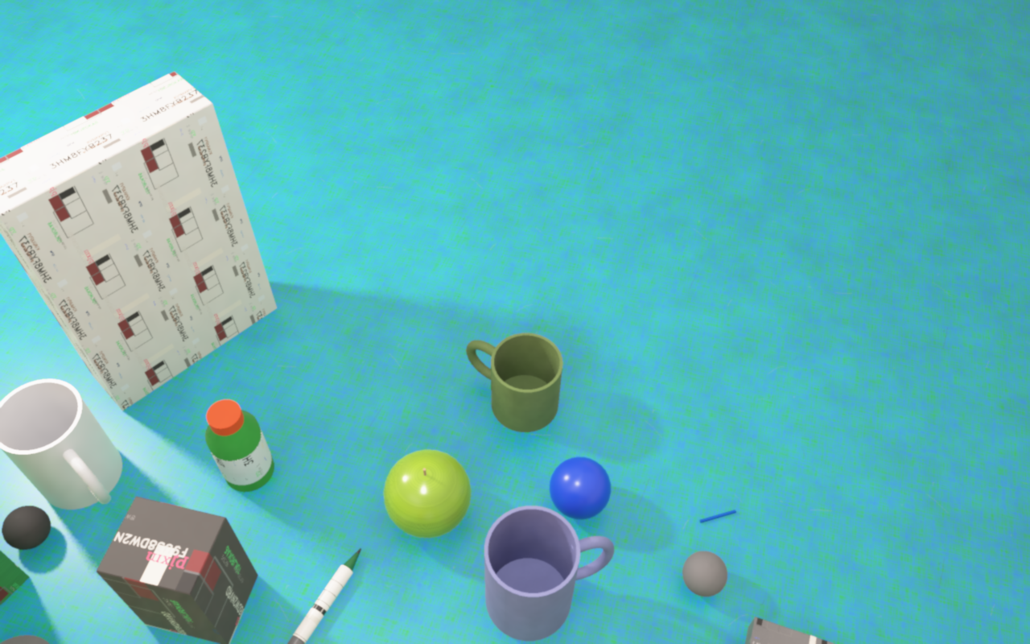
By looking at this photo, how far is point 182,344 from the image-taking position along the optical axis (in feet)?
3.065

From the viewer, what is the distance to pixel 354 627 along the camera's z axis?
801 mm

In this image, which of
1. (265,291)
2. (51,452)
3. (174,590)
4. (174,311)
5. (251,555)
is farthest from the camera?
(265,291)

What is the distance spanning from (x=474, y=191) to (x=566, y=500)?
1.479ft

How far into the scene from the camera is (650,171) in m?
1.153

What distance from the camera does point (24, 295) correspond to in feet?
3.334

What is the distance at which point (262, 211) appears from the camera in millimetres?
1100

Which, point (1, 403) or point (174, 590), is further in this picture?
point (1, 403)

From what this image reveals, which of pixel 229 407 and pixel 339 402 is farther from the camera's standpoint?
pixel 339 402

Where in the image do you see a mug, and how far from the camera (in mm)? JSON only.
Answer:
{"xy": [67, 456], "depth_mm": 791}

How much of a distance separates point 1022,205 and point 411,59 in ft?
2.704

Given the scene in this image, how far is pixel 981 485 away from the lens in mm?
895

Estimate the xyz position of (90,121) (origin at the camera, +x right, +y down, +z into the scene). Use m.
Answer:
(-0.357, -0.168, 0.763)

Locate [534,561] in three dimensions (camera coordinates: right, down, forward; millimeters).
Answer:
(18, 221, 836)

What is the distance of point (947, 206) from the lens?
1.125 metres

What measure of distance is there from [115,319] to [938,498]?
31.78 inches

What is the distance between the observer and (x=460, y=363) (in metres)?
0.971

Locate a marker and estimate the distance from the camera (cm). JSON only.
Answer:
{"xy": [324, 601], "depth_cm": 80.1}

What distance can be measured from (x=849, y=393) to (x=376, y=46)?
80.0 cm
